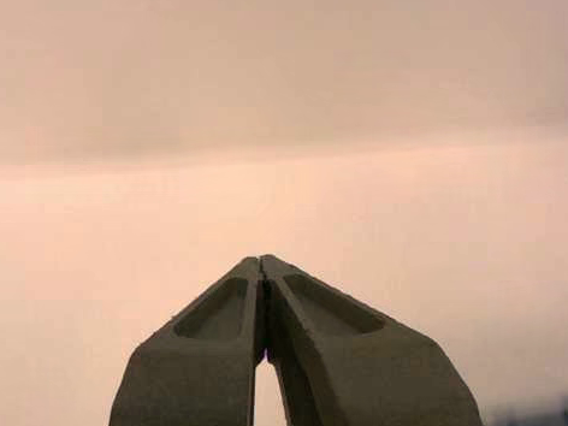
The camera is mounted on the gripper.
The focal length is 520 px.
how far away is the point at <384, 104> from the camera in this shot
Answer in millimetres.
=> 634
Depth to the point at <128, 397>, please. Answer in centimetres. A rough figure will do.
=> 7
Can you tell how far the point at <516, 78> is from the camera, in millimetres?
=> 649
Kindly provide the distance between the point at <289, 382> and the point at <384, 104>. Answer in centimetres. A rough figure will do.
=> 56
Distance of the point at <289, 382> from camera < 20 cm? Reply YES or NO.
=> YES
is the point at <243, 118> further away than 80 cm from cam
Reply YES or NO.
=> NO
